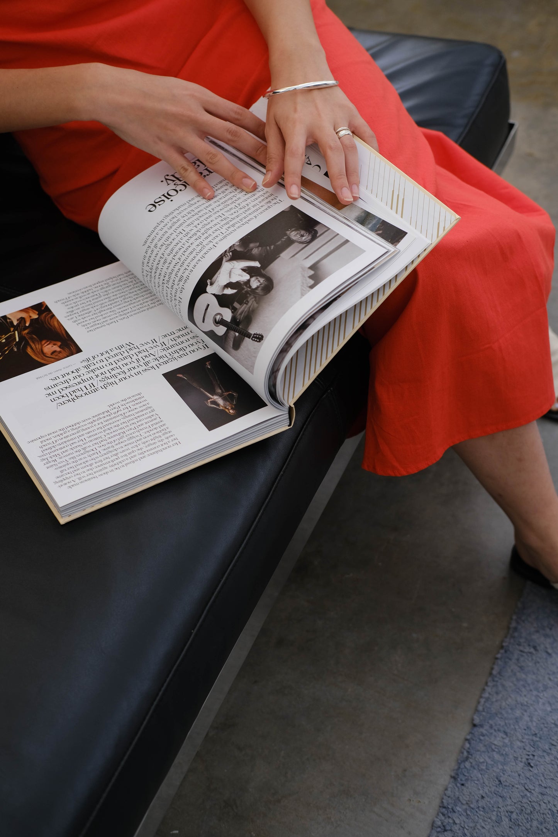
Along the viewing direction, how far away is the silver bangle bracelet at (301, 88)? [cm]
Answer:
71.8 cm
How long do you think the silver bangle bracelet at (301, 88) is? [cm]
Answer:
6.3 cm
